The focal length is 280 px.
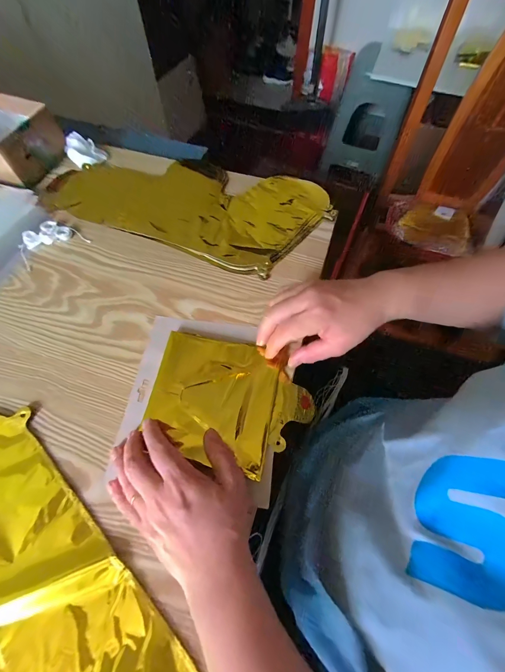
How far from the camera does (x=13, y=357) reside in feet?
1.100

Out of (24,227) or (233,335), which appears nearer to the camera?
(233,335)

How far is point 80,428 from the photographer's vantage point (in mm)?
299

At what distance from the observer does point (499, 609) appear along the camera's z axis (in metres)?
0.132

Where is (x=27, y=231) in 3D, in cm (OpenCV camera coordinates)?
(-33.1, -15.5, 40.7)

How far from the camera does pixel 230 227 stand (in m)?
0.423

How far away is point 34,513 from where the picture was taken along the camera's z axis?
0.854 ft

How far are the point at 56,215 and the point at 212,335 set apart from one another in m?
0.330

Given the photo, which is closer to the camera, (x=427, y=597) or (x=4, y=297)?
(x=427, y=597)

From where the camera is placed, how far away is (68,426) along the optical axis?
29.9 cm

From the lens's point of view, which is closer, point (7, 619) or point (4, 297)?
point (7, 619)

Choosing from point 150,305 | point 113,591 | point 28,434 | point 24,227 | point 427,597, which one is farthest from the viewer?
point 24,227

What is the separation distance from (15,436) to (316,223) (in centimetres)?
47.0

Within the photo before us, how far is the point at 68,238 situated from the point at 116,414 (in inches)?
11.40

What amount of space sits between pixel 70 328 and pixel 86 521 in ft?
0.722

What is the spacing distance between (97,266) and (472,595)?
1.578ft

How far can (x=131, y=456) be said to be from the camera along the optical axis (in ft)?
0.817

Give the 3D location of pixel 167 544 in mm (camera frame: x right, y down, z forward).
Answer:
(-68, 166, 219)

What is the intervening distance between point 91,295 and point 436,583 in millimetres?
433

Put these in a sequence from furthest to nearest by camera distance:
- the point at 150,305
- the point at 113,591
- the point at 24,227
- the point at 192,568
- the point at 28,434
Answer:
the point at 24,227, the point at 150,305, the point at 28,434, the point at 113,591, the point at 192,568

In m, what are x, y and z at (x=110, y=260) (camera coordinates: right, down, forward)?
(-0.206, -0.110, 0.401)

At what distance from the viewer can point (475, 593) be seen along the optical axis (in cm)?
14.1

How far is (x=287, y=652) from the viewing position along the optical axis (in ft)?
0.647
